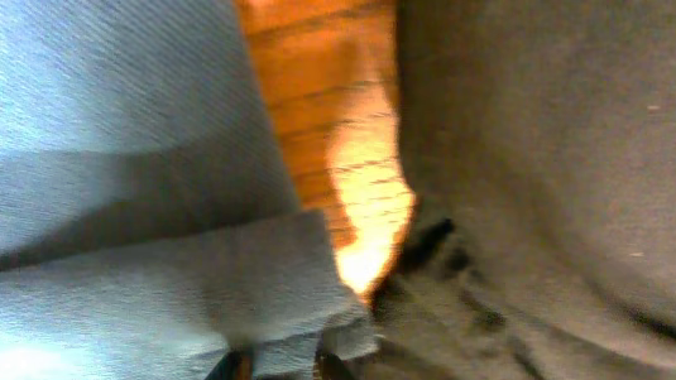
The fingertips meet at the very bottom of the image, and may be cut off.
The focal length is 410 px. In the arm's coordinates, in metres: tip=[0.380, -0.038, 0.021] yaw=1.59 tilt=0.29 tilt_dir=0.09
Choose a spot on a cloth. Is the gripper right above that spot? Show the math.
Cloth: at (104, 250)
Spot straight below the gripper: (278, 360)
Gap right in the picture ≈ -0.038 m
Gap up in the picture ≈ 0.026 m
Picture right, in the arm's axes = (cos(yaw), sin(yaw)) = (cos(1.59), sin(1.59)) = (-0.019, 1.000)
Picture up, in the arm's axes = (-sin(yaw), cos(yaw)) = (-1.000, -0.019)
Move = gap right * picture right + gap up * picture up = -0.038 * (-0.019, 1.000) + 0.026 * (-1.000, -0.019) = (-0.025, -0.038) m
New position = tip + move = (0.380, -0.038) + (-0.025, -0.038) = (0.355, -0.076) m
Length of the move = sqrt((-0.025)^2 + (-0.038)^2) = 0.045 m
Lined up (within 0.02 m)? 0.045 >= 0.02, so no
